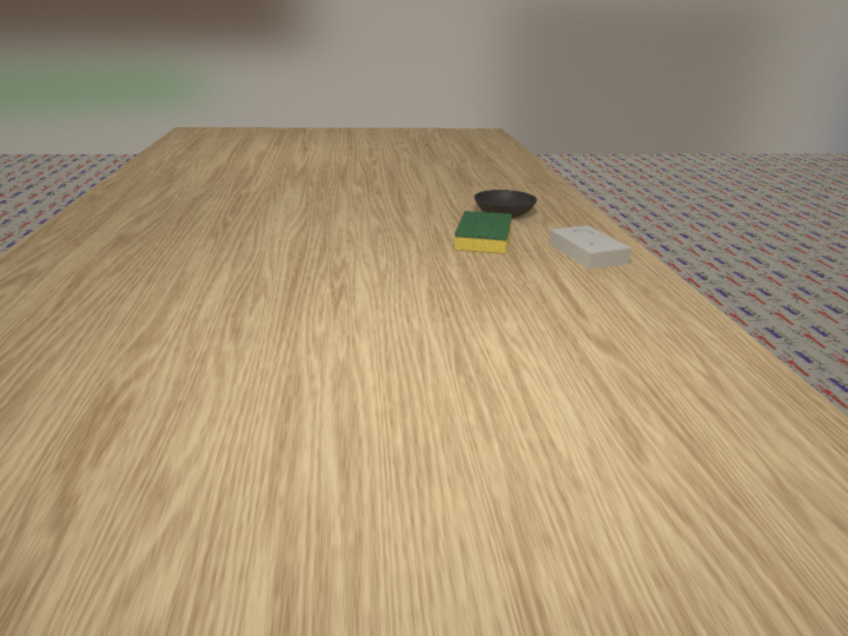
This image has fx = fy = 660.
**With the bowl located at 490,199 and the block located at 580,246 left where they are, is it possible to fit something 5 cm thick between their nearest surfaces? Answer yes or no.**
Yes.

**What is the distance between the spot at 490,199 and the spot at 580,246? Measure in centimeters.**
27

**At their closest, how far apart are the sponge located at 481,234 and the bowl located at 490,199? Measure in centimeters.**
3

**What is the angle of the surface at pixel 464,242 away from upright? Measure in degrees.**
1

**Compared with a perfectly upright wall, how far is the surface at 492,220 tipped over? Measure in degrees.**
90

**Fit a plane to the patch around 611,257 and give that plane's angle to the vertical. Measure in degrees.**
0

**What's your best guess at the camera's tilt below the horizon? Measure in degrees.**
26

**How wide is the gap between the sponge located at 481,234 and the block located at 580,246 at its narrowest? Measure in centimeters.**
6

